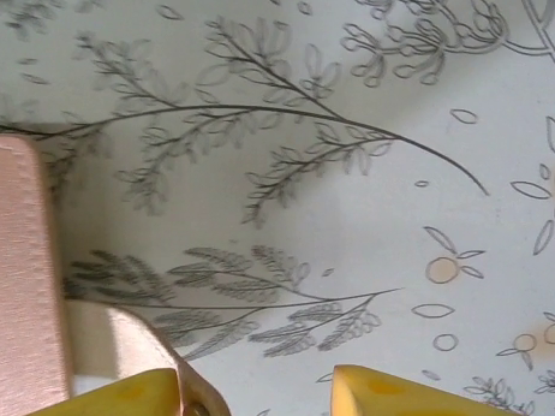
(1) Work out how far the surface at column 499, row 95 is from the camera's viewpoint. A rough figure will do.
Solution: 12 cm
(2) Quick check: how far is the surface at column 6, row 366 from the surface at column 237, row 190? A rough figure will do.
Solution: 8 cm
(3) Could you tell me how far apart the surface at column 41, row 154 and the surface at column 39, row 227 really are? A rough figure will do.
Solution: 2 cm
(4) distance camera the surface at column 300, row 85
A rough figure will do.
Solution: 12 cm
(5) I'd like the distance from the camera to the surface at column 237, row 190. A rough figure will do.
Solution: 12 cm
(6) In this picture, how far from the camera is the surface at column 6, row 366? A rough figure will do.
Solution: 12 cm
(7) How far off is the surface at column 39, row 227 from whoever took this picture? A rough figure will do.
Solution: 11 cm
